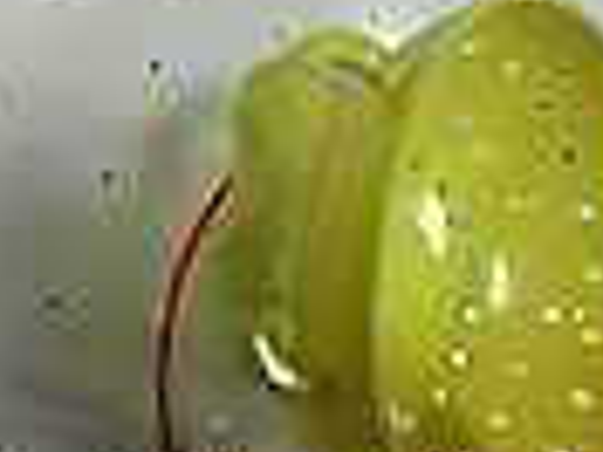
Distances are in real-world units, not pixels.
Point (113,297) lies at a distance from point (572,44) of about 110 mm.
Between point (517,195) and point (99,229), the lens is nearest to point (99,229).
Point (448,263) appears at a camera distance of 169 mm.
